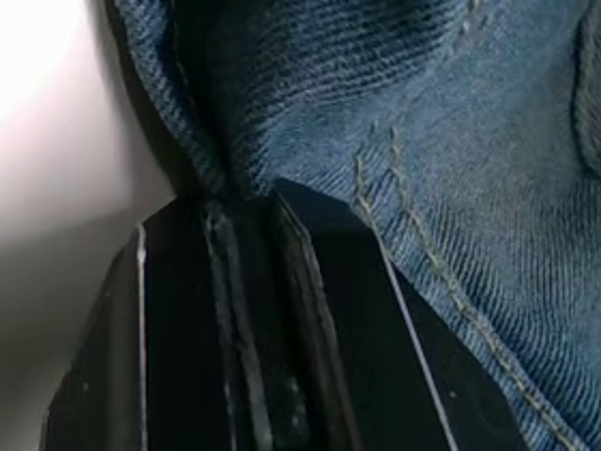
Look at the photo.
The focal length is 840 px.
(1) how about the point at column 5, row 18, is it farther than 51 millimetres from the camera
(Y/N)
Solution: Y.
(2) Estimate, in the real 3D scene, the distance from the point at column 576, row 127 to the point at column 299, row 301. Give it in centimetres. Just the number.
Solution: 8.5
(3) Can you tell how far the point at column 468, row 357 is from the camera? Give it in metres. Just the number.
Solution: 0.069
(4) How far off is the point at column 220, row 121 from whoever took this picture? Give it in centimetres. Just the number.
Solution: 8.8
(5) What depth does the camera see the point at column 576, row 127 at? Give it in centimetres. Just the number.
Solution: 14.1
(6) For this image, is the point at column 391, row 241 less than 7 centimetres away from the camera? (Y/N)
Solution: N.
